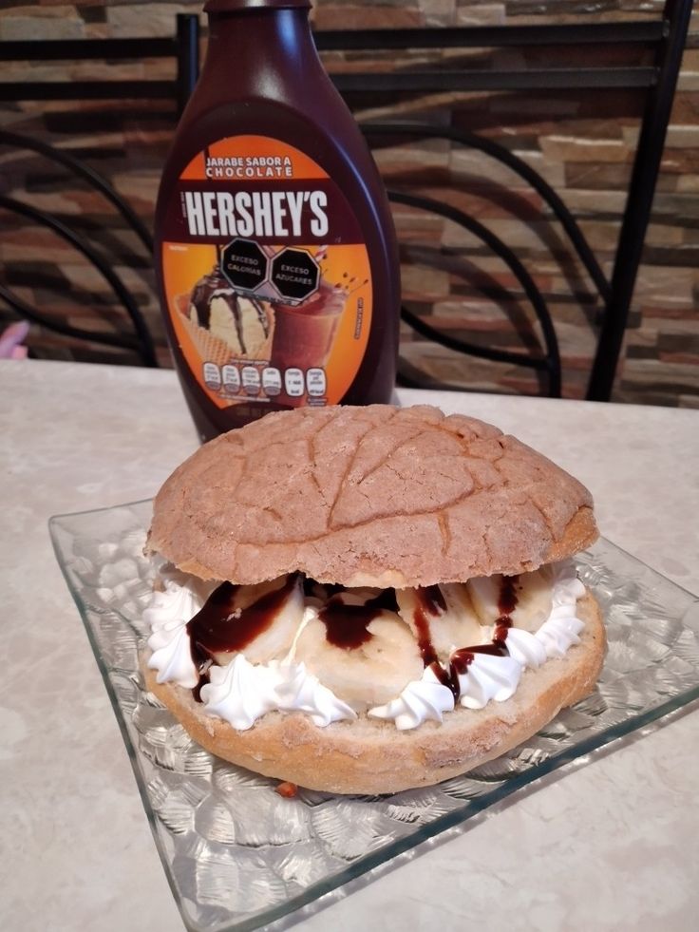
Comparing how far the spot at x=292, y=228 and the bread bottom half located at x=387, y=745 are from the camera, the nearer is the bread bottom half located at x=387, y=745.
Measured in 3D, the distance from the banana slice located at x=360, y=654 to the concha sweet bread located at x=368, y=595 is 0.9 in.
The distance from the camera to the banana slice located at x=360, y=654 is 11.5 in.
